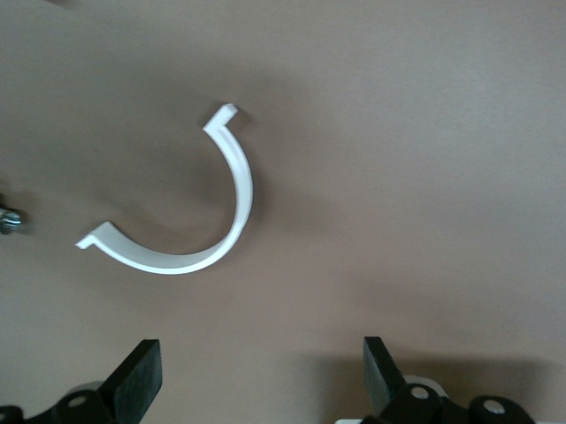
What's the depth to the curved white plastic clip seen at (196, 261)? Report lengths in centimeters. A rough figure will do.

32 cm

What's the depth to point (123, 190)? Report lengths in centimeters. A rough figure will do.

31 cm

What's the depth to point (41, 387)? Report lengths in centimeters. A rough figure will do.

42 cm

What's the depth to point (293, 316)? Report lengths in centimeters. A rough figure will do.

35 cm

